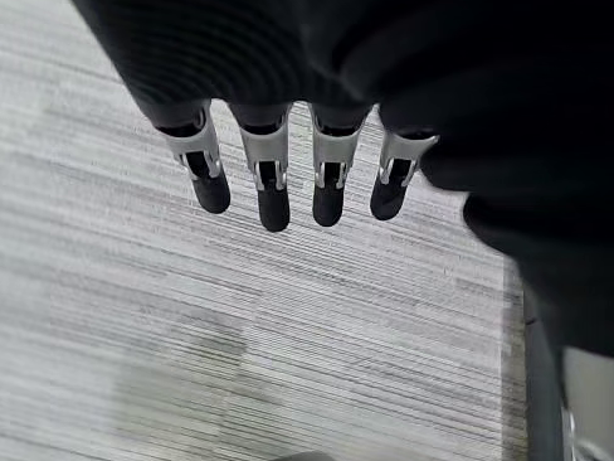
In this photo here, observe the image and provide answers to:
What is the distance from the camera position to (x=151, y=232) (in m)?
0.560

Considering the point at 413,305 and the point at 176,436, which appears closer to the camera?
the point at 176,436

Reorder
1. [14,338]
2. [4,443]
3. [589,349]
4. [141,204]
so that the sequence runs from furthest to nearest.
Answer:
[141,204]
[14,338]
[4,443]
[589,349]

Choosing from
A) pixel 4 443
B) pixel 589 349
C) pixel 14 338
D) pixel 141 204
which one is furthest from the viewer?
pixel 141 204

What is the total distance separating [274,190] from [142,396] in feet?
1.344

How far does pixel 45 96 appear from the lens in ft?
2.058

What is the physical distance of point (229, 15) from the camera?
70 millimetres

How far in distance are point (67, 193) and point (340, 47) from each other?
60.5 cm

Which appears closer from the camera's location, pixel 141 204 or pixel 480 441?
pixel 480 441

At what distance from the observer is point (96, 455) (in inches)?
16.89

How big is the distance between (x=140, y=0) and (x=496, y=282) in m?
0.653

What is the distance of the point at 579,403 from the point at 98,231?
0.582m

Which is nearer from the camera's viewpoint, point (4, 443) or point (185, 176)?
point (4, 443)

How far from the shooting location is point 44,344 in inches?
18.55

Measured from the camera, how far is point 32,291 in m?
0.496

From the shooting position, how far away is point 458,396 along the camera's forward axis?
1.740ft

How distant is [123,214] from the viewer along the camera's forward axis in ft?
1.851

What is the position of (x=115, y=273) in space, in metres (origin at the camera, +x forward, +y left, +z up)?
(0.525, 0.259, -0.059)

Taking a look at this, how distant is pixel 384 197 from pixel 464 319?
47.9cm

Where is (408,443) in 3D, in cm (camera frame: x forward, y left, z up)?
(49.1, -13.2, -27.7)

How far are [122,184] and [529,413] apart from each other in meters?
0.662

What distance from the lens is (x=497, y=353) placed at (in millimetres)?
568

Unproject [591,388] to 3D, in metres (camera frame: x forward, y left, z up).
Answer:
(0.076, -0.056, -0.031)
